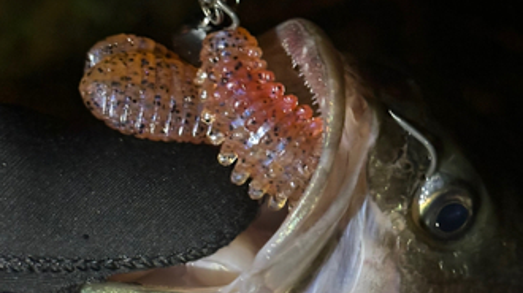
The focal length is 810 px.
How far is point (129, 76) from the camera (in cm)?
16.3
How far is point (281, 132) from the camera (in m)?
0.158
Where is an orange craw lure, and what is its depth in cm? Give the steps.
Location: (209, 106)
Opposite edges: (89, 53), (317, 154)
Apparent size = sqrt((317 - 89)^2 + (154 - 53)^2) = 249 px
Real size: about 5.0 cm
Distance from the camera = focal length * real size / apparent size = 810 * 5.0 / 249 = 16.3 cm
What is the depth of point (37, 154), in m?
0.173
